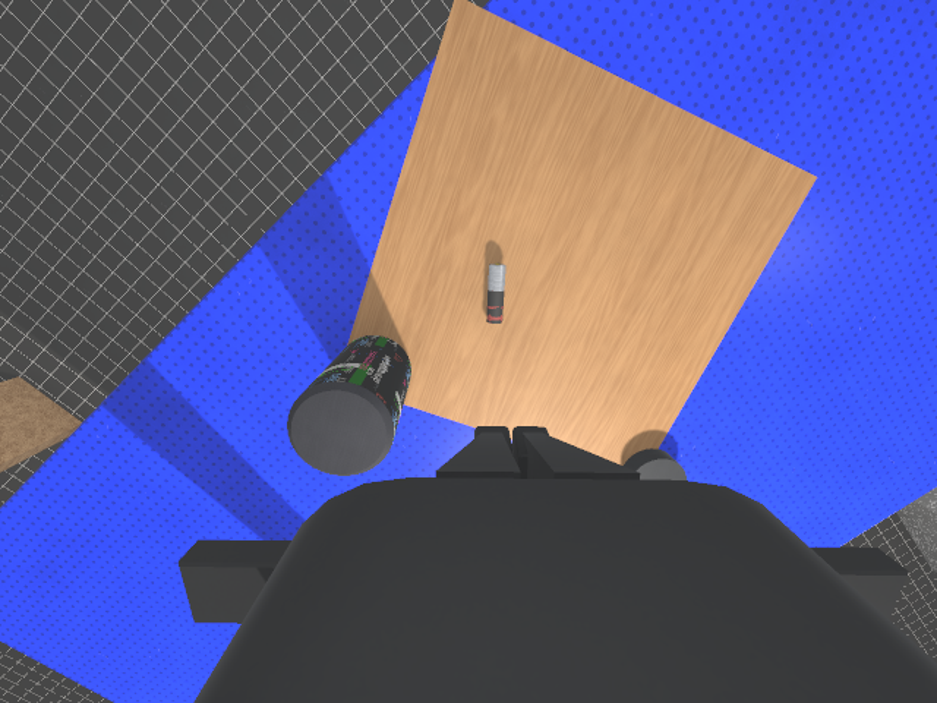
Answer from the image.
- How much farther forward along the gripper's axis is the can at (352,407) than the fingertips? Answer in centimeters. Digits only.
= 10.7
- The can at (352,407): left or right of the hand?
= left
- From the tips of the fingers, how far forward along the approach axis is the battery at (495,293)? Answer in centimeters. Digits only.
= 22.0
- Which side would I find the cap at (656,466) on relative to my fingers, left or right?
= right
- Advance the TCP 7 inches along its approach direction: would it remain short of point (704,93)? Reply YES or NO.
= YES
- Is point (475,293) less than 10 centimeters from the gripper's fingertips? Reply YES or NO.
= NO
